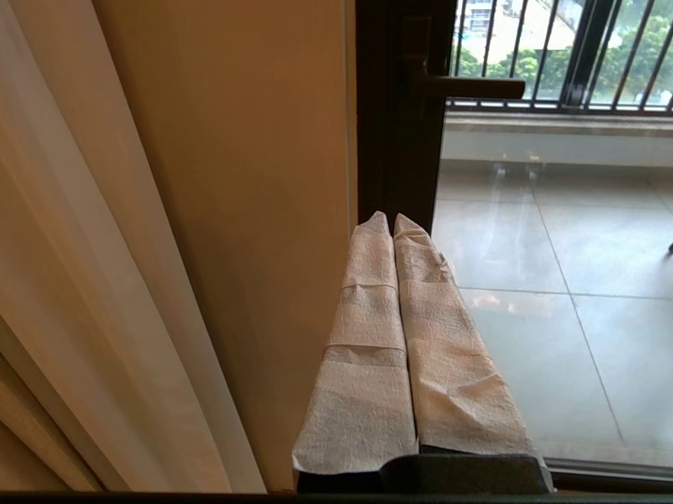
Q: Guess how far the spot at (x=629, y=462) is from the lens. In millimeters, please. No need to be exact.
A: Around 1081 millimetres
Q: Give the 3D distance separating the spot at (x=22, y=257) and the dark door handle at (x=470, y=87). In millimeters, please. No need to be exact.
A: Around 427 millimetres
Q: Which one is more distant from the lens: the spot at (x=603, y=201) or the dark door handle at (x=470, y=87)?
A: The spot at (x=603, y=201)
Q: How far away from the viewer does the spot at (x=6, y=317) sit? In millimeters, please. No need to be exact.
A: Around 415 millimetres
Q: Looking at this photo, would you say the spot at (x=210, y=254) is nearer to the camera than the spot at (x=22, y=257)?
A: No
